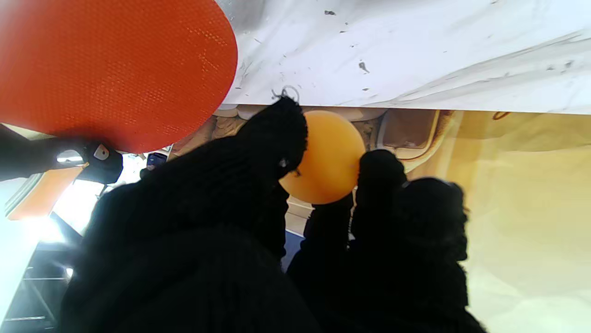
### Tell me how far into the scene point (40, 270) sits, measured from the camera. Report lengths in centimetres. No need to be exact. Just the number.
351

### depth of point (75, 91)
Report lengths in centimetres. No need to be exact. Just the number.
16

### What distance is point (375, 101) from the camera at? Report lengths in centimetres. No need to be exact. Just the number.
42

